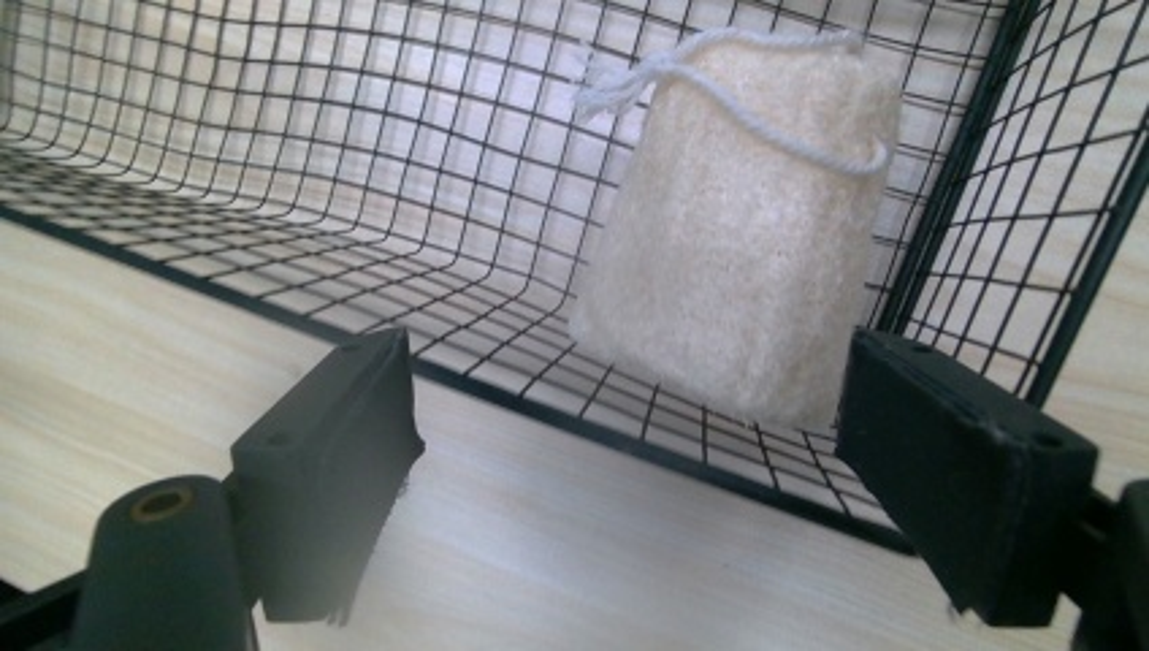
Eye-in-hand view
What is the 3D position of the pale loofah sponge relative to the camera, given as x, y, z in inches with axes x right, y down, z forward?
(1.1, -0.2, 4.6)

